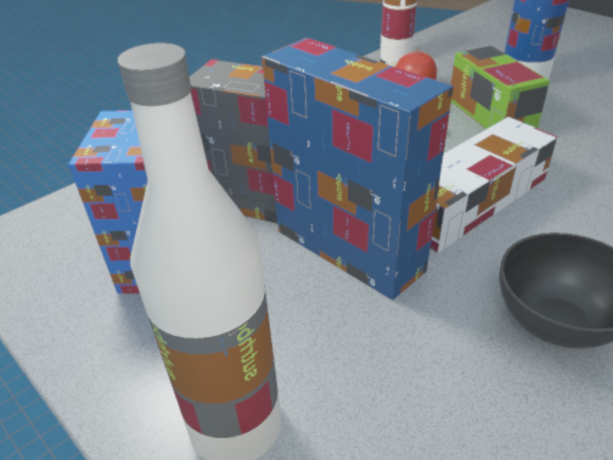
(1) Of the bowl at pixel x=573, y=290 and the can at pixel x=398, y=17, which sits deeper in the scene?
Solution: the can
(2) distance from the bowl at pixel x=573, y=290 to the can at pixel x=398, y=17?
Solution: ~557 mm
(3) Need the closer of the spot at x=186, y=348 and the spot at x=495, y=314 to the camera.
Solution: the spot at x=186, y=348
